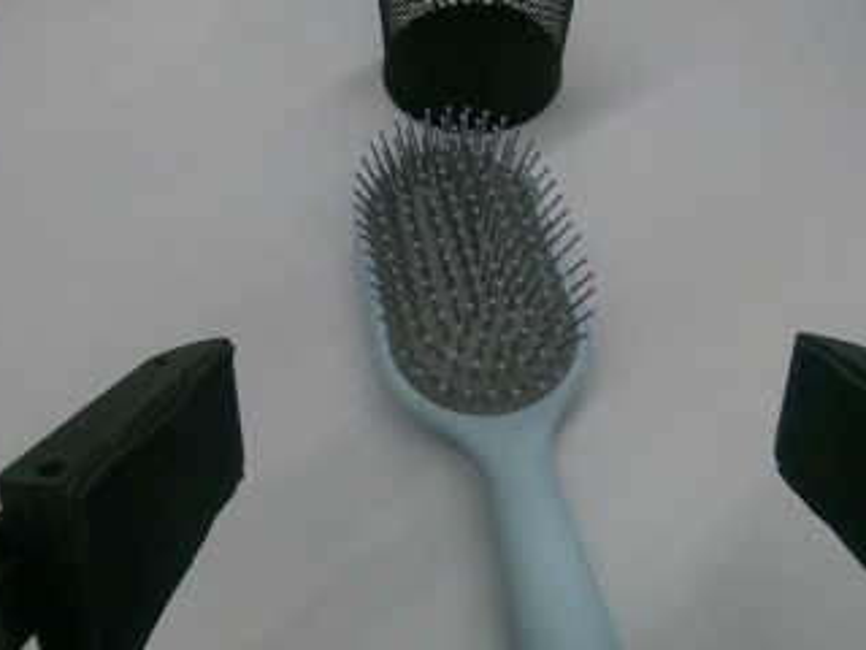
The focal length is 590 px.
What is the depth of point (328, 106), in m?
0.265
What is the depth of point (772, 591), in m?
0.170
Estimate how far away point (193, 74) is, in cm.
27.6
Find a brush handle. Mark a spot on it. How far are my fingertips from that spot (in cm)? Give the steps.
Where the fingertips would meet: at (497, 364), depth: about 11.4 cm
Brush handle: at (556, 602), depth: about 15.8 cm
Forward = object depth - fingertip depth = 15.8 - 11.4 = 4.4 cm
Right of the fingertips: about 2.0 cm
Down from the fingertips: about 6.7 cm
Total distance = sqrt(forward^2 + right^2 + down^2) = sqrt(4.4^2 + 2.0^2 + 6.7^2) = 8.3 cm
